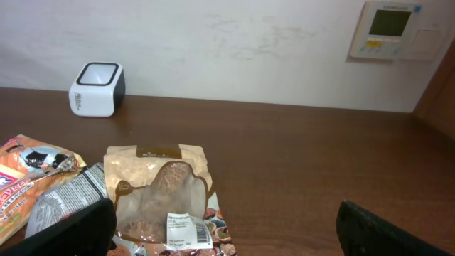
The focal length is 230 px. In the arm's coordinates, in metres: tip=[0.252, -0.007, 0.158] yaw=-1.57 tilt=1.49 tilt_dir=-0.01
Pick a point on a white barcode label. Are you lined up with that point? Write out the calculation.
White barcode label: pixel (180, 227)
Going straight down, the gripper lands: below the image
Offset right in the image ~ -0.039 m
Offset up in the image ~ 0.098 m
Image right, in the arm's axes = (cos(yaw), sin(yaw)) = (cos(-1.57), sin(-1.57)) = (0.001, -1.000)
Image up, in the arm's axes = (-sin(yaw), cos(yaw)) = (1.000, 0.001)
Move = offset right * image right + offset up * image up = -0.039 * (0.001, -1.000) + 0.098 * (1.000, 0.001) = (0.098, 0.039) m
New position = tip + move = (0.252, -0.007) + (0.098, 0.039) = (0.350, 0.032) m
Length of the move = sqrt(0.098**2 + 0.039**2) = 0.105 m
Lined up (within 0.02 m)? 0.105 >= 0.02, so no
